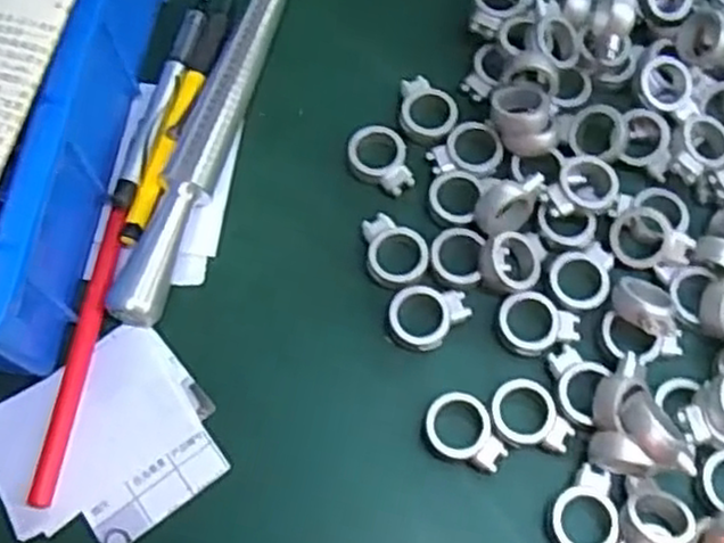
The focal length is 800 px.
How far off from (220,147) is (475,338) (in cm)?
13.8

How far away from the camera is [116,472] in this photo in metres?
0.316

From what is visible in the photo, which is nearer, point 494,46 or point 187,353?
point 187,353

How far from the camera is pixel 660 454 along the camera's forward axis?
11.60 inches

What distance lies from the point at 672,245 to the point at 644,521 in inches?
4.51

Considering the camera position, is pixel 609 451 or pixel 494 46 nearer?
pixel 609 451

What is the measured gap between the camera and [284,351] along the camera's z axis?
336mm

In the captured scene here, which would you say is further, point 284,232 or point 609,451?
point 284,232

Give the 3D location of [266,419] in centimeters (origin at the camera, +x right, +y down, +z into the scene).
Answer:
(-3.8, 6.0, 32.6)

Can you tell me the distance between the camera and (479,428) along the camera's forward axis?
316 mm

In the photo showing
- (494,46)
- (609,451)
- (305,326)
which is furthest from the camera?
(494,46)

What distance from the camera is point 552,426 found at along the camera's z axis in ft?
1.038

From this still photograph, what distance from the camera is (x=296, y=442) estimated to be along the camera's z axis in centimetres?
32.1

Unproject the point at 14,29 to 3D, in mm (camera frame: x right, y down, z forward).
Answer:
(-113, -79, 262)

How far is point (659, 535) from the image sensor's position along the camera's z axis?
11.54 inches

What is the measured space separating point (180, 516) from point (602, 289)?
0.195 metres

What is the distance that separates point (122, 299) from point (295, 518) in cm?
11.0

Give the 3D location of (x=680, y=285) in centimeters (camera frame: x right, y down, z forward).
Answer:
(13.7, 0.6, 33.8)

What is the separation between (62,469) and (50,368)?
0.040 metres

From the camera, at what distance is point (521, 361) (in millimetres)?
330

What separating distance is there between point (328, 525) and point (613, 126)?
0.214 metres

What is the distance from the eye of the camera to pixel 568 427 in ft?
1.042

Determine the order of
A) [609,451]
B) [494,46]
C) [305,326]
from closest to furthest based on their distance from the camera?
[609,451] < [305,326] < [494,46]
